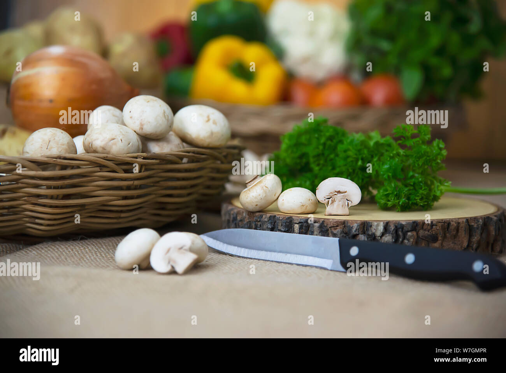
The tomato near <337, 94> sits 739 millimeters from the camera.
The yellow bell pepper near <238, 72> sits 795 millimeters from the camera.
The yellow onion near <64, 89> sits 527 millimeters from the camera.
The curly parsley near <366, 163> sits 509 millimeters from the camera.
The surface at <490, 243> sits 481 millimeters from the camera.
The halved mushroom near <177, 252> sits 441 millimeters from the camera.
